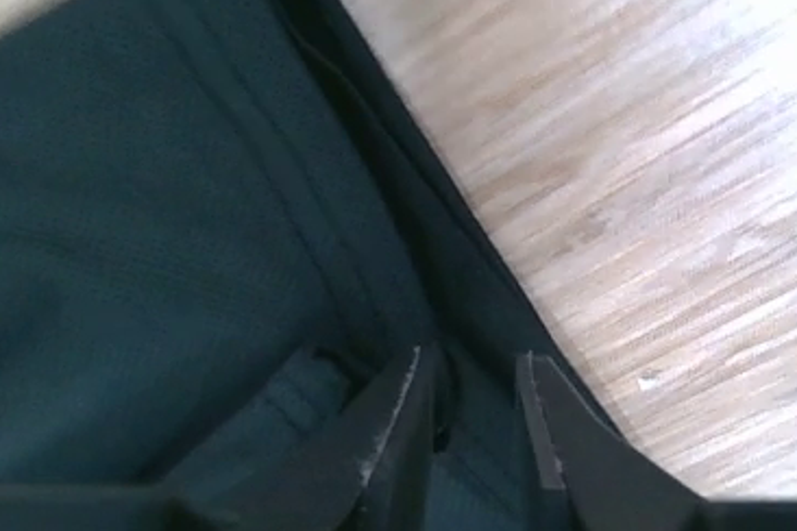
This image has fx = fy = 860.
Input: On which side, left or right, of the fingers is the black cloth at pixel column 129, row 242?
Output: Left
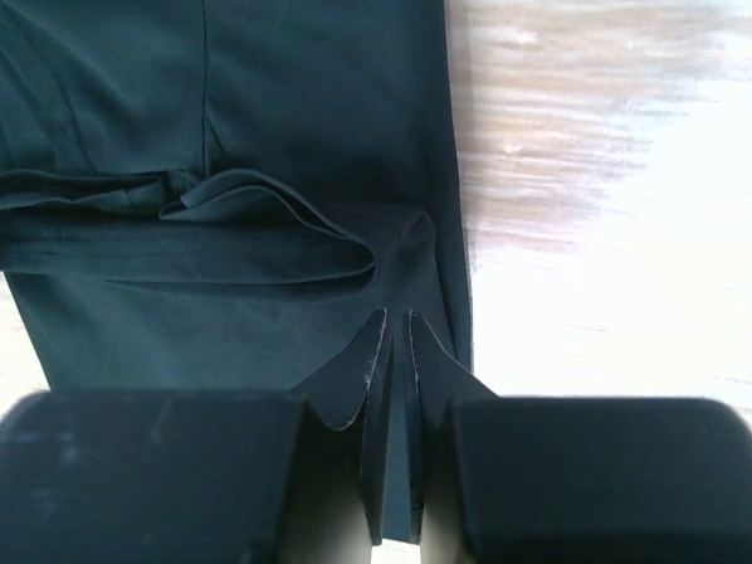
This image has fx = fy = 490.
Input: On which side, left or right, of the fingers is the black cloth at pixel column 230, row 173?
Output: Left
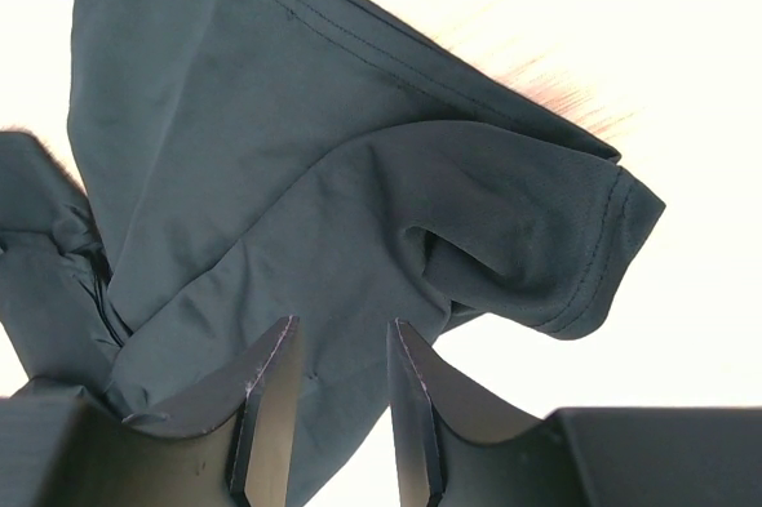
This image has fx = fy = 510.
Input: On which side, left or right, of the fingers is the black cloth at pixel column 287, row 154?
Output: Left
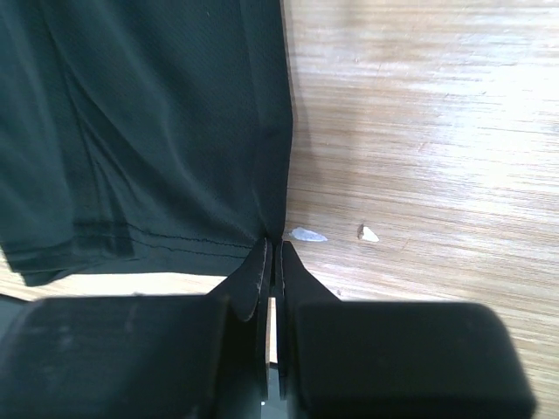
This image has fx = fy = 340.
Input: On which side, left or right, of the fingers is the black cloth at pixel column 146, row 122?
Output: Left
